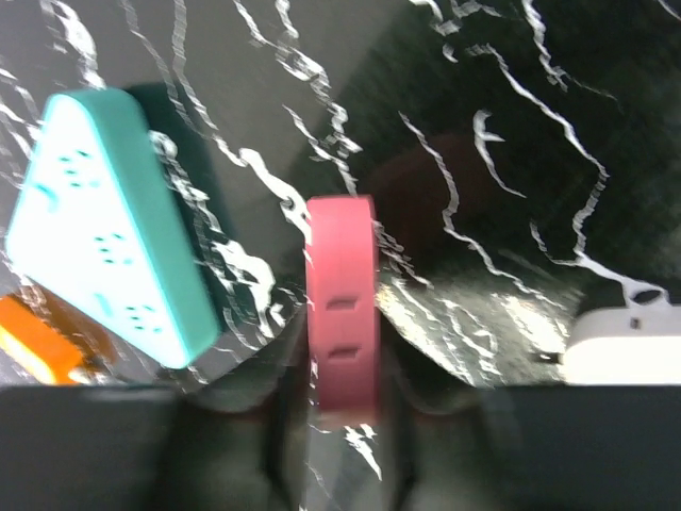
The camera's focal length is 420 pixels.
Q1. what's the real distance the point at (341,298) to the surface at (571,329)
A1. approximately 8.0 cm

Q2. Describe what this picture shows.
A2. A dark gripper is at a pinkish-red block with two small slots on a black, white-veined marble-like surface, with a teal-and-white triangular object, an orange item and a white object with a hole nearby.

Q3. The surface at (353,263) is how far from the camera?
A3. approximately 10.5 cm

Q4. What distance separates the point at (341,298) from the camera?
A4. approximately 10.6 cm

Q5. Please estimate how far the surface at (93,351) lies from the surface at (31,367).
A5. approximately 9.5 cm

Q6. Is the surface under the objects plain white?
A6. No, it's dark with white veins.

